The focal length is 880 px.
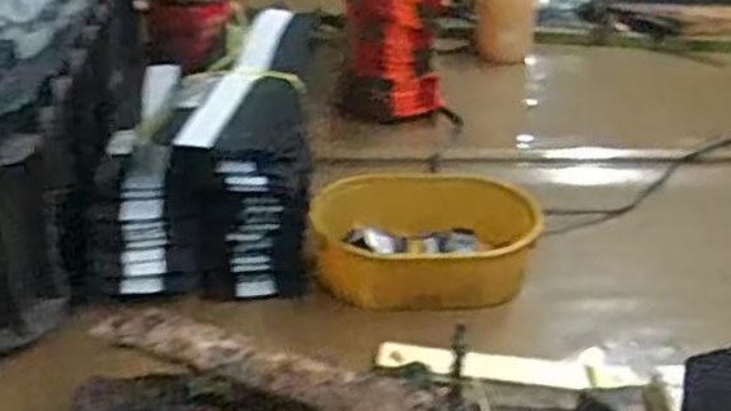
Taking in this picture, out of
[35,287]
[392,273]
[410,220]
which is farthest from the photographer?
[410,220]

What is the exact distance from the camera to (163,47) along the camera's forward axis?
3.666ft

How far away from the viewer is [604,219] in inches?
35.47

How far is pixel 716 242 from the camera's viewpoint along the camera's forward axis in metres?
0.836

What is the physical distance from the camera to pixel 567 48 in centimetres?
127.0

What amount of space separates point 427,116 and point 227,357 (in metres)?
0.535

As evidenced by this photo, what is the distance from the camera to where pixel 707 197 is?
2.862 feet

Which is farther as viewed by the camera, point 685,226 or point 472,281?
point 685,226

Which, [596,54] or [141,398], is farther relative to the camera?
[596,54]

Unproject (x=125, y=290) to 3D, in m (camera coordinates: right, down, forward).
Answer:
(-0.183, 0.065, 0.694)

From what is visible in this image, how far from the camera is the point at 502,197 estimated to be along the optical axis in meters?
0.754

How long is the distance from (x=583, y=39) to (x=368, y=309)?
0.707m

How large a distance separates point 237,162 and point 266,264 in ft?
0.287

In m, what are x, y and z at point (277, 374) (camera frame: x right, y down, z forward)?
(-0.052, 0.100, 0.533)

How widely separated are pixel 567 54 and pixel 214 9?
1.674 ft

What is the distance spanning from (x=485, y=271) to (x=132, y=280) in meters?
0.280

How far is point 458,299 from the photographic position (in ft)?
2.389

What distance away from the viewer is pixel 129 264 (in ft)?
2.273

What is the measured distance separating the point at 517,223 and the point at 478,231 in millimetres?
39

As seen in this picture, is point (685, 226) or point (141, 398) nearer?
point (141, 398)

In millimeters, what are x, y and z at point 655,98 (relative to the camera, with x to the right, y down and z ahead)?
(425, -156, 1249)

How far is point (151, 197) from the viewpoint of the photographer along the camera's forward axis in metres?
0.709

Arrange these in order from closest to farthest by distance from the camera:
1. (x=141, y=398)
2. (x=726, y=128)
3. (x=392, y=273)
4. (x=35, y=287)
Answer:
(x=141, y=398)
(x=35, y=287)
(x=392, y=273)
(x=726, y=128)
